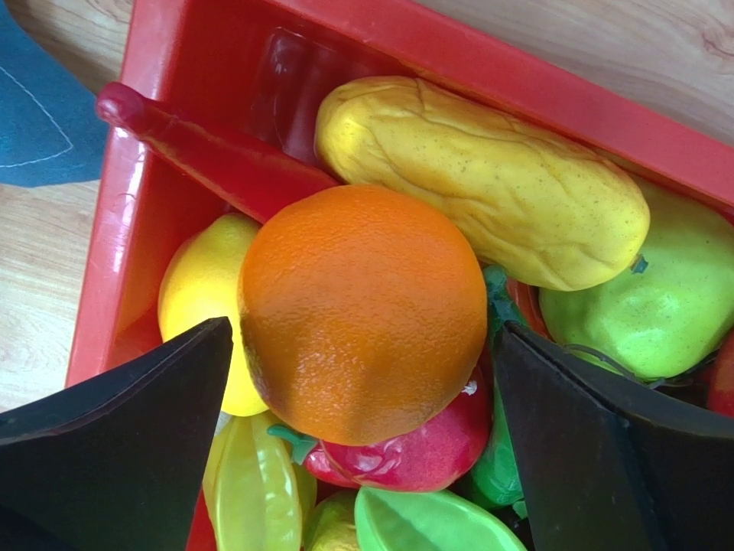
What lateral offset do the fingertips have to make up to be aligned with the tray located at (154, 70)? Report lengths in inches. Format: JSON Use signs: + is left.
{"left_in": 2.2}
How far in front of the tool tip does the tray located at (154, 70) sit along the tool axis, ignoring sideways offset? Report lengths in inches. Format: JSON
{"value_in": 1.7}
